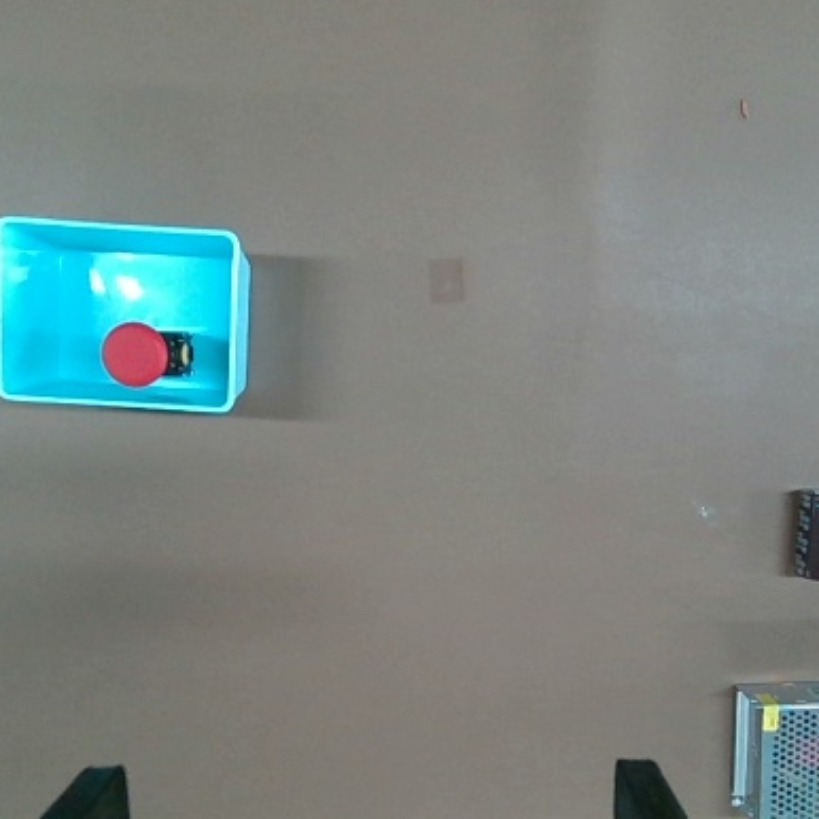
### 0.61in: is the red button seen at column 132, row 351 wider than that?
yes

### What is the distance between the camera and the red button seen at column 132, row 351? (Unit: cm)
Roughly 48.8cm from the viewpoint.

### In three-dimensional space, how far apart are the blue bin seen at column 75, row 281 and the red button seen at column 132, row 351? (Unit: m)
Just about 0.111m.

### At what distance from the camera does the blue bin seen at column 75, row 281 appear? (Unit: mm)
Depth: 557mm.

